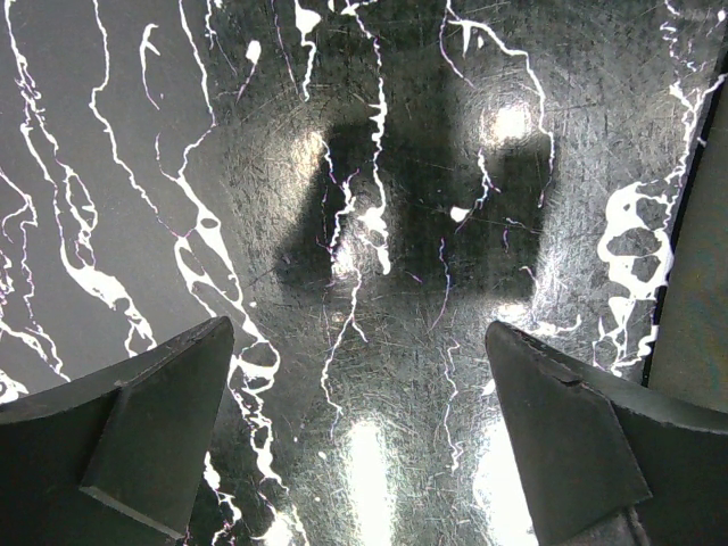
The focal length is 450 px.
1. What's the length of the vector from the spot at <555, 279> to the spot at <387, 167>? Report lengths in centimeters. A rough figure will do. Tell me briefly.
Taking depth into account, the spot at <555, 279> and the spot at <387, 167> are 7 centimeters apart.
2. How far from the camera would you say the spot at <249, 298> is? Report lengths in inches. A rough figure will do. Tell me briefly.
The spot at <249, 298> has a depth from the camera of 7 inches.
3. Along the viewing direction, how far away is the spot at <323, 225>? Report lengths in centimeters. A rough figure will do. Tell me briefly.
The distance from the camera to the spot at <323, 225> is 17 centimeters.
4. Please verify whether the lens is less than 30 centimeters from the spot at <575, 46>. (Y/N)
Y
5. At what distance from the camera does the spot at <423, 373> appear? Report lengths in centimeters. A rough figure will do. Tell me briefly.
Measured from the camera, the spot at <423, 373> is 19 centimeters away.
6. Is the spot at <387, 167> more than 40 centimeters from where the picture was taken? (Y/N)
N
